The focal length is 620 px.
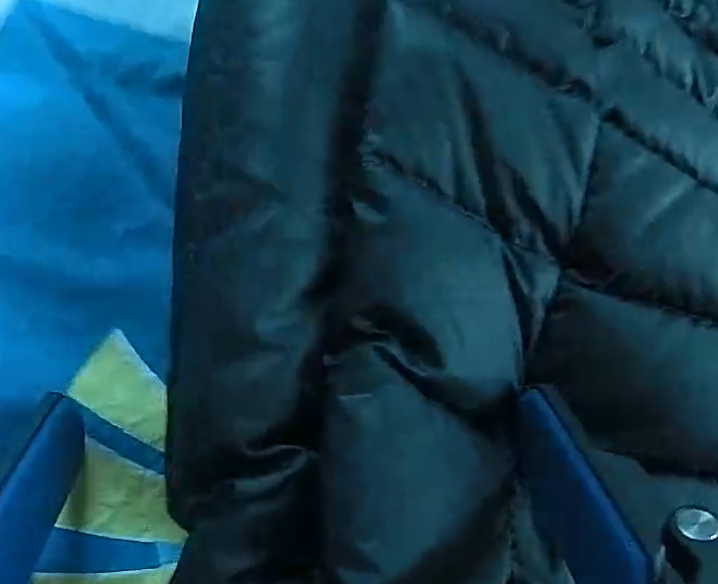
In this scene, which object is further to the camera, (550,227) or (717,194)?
(717,194)

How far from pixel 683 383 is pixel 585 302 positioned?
0.108 feet

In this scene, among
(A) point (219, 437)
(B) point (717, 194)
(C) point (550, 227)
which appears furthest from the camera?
(B) point (717, 194)

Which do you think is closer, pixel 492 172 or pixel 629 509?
pixel 629 509

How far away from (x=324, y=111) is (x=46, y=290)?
0.209 ft

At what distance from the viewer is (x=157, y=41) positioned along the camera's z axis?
131 millimetres

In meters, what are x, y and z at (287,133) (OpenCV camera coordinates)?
(-0.013, -0.029, 0.109)

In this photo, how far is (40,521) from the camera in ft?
0.278

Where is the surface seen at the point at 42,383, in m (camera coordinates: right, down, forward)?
(-0.058, 0.018, 0.102)

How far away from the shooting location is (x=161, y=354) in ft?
0.374

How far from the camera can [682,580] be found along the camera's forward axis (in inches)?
2.63

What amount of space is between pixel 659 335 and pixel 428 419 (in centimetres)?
6.1

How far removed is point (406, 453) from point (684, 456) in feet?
0.250

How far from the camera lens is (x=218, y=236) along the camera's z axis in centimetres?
10.5

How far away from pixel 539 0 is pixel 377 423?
10.4 centimetres

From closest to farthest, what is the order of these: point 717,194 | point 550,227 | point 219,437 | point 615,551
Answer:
point 615,551, point 219,437, point 550,227, point 717,194

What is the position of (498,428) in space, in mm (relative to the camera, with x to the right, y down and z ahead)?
(27, 26, 113)

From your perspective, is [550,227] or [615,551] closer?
[615,551]

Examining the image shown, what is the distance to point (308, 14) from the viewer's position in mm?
117

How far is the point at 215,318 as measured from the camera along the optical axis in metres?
0.103

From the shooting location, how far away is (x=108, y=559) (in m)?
0.100

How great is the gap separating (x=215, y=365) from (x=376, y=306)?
2.9cm

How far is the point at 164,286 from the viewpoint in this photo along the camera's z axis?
0.117 meters
